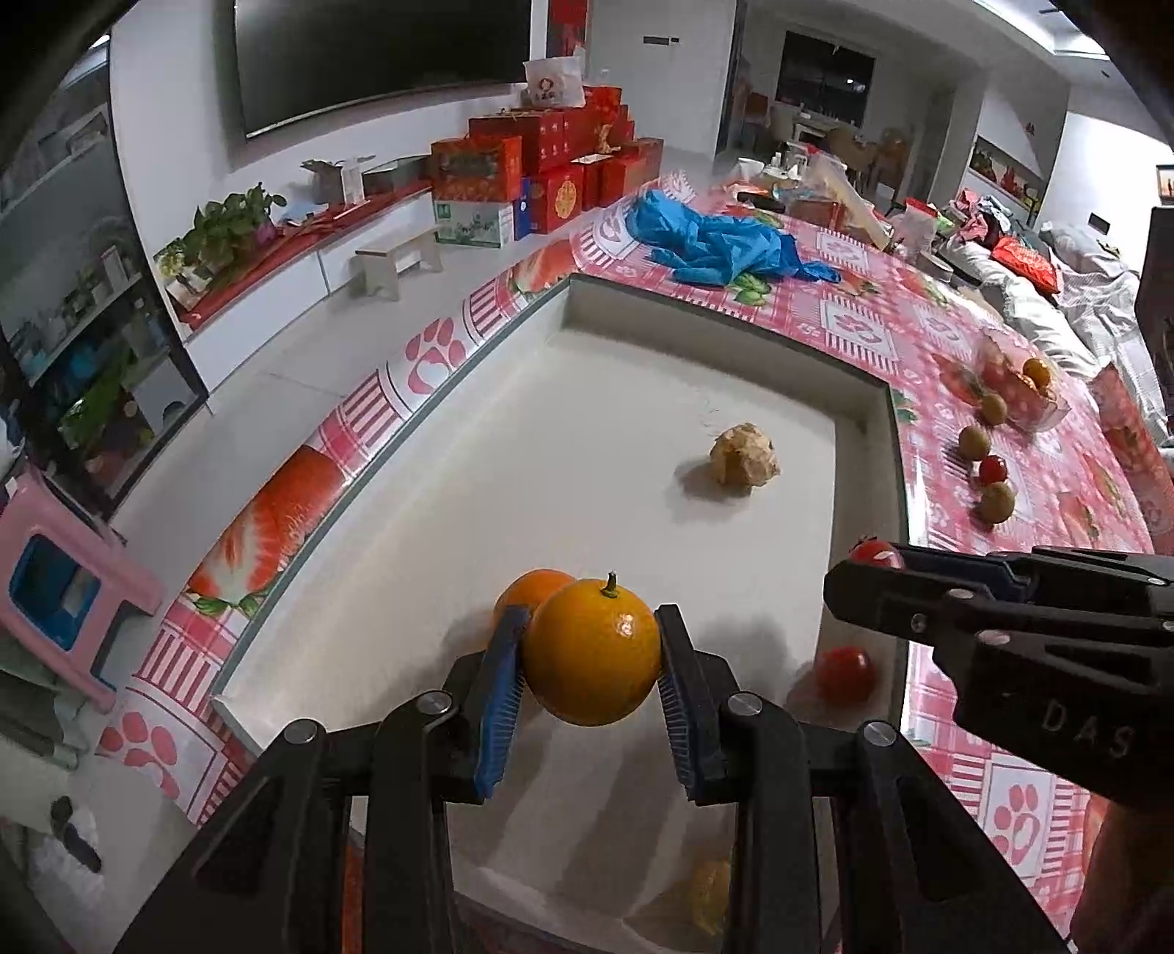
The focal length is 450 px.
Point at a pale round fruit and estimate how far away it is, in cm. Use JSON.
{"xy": [972, 442], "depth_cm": 23.0}
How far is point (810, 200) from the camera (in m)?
0.633
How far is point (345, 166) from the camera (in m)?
1.131
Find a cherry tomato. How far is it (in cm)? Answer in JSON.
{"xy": [845, 674], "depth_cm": 13.9}
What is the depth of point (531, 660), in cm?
9.9
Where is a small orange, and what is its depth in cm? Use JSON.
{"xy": [593, 641], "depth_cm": 9.4}
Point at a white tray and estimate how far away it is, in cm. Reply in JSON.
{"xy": [564, 452], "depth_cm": 21.3}
